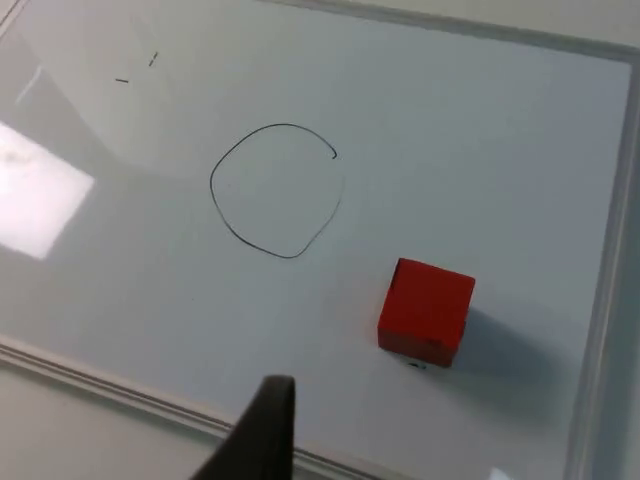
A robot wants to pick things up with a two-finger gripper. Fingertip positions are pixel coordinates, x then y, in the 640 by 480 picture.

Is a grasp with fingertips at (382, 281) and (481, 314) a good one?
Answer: Yes

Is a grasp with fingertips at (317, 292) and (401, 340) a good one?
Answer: No

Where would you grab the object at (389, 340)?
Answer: [[372, 302], [480, 335]]

